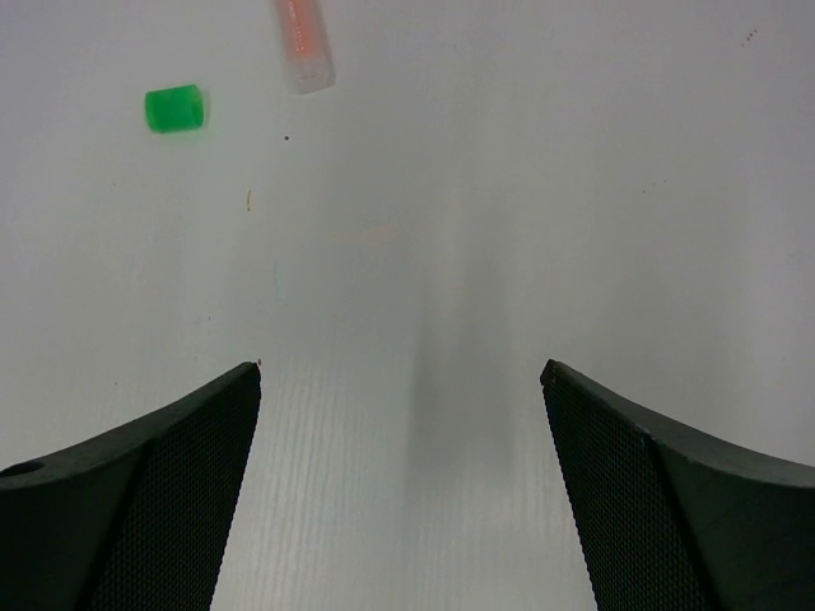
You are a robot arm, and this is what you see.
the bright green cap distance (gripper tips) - 25.1 centimetres
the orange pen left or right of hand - Left
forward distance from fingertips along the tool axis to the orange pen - 26.5 centimetres
